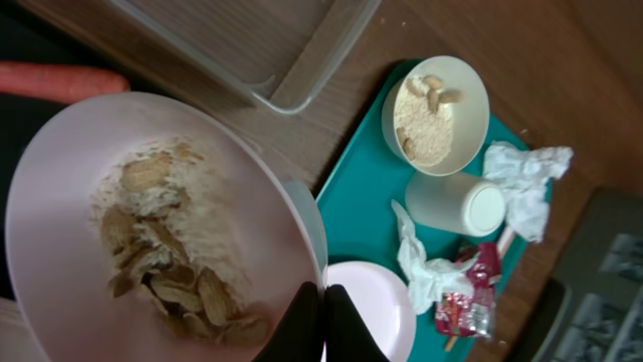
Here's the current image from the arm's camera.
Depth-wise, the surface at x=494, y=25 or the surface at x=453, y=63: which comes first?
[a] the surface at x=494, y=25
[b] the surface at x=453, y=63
b
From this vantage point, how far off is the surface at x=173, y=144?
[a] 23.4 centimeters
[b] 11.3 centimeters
b
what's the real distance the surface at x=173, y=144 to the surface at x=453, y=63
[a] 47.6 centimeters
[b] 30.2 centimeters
b
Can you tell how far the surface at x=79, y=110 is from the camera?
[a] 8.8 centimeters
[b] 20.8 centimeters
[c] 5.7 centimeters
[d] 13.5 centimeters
a
